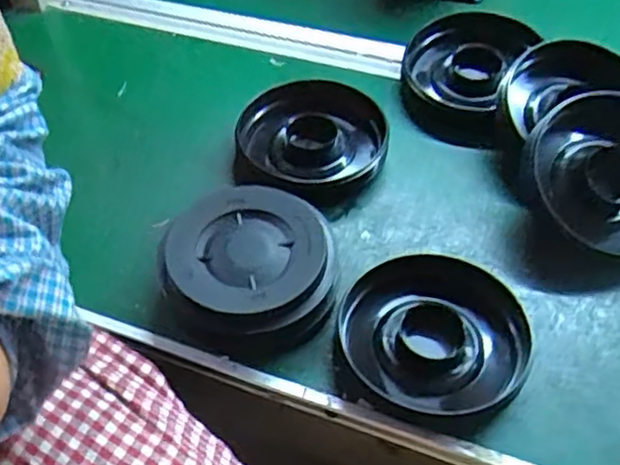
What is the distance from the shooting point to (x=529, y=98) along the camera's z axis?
59.2cm

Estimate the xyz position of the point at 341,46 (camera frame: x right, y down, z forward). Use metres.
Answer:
(0.028, -0.176, 0.662)

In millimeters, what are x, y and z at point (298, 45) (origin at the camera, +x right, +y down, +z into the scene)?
(-14, -178, 662)

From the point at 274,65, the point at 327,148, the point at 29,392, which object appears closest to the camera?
the point at 29,392

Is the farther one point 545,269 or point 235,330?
point 545,269

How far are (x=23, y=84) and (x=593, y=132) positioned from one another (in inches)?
15.89

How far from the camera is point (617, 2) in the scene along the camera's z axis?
0.78 metres

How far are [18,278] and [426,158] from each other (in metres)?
0.40

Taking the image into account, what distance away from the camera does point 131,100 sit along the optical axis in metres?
0.63

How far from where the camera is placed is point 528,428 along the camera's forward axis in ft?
1.39

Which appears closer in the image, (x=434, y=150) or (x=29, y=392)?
(x=29, y=392)

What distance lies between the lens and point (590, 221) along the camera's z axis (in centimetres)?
51.3

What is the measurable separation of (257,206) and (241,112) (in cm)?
12.8

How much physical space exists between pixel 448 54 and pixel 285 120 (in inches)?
6.87

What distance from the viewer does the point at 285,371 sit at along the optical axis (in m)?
0.45

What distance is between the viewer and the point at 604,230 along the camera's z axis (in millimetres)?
511

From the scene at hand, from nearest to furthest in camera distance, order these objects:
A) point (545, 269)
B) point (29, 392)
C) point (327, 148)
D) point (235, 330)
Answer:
point (29, 392), point (235, 330), point (545, 269), point (327, 148)

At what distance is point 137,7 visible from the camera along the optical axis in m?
0.70

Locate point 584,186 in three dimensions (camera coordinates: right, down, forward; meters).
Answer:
(0.200, -0.032, 0.517)

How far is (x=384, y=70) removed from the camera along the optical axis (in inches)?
25.26

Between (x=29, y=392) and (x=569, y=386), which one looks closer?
(x=29, y=392)

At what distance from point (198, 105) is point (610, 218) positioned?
13.73 inches

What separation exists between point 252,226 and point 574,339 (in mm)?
233
